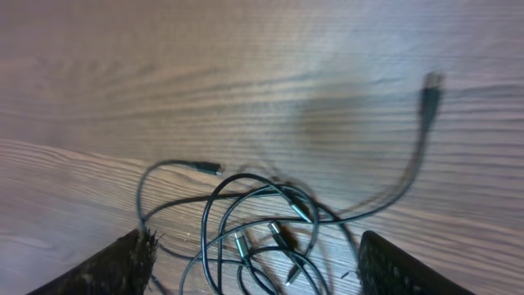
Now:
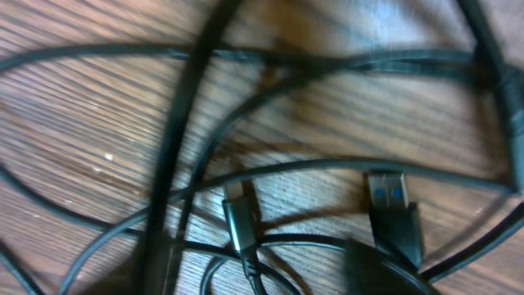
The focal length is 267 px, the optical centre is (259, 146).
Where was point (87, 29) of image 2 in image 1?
[178, 195]
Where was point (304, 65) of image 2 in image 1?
[239, 196]
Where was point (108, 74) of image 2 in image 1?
[185, 207]
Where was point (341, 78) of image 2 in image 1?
[249, 198]
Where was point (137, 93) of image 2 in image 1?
[195, 211]
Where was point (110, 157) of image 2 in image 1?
[189, 234]
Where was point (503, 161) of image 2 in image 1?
[305, 214]
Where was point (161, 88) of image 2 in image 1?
[201, 209]
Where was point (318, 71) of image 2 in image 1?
[243, 197]
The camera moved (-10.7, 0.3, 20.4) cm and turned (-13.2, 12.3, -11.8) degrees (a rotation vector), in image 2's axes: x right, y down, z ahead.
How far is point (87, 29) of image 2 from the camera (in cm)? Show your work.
Same point in image 1: (178, 195)
Lens distortion: small
Corrected for the turn = (178, 195) rotated by (13.2, -12.3, 11.8) degrees = (108, 109)
Parallax in y = 109 - 29 = 80 px
Pixels from centre = 109 - 146 = -37 px
Depth = (focal length * move down - pixels from centre * move ahead) / parallax = (267 * 0.3 - (-37) * 20.4) / 80 = (80.1 - (-754.8)) / 80 = 834.9 / 80 = 10.4 cm
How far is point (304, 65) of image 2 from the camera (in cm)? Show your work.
Same point in image 1: (239, 196)
Lens distortion: small
Corrected for the turn = (239, 196) rotated by (13.2, -12.3, 11.8) degrees = (177, 124)
Parallax in x = 177 - 304 = -127 px
Pixels from centre = 177 - 259 = -82 px
Depth = (focal length * move right - pixels from centre * move ahead) / parallax = (267 * (-10.7) - (-82) * 20.4) / (-127) = (-2856.9 - (-1672.8)) / (-127) = -1184.1 / (-127) = 9.3 cm
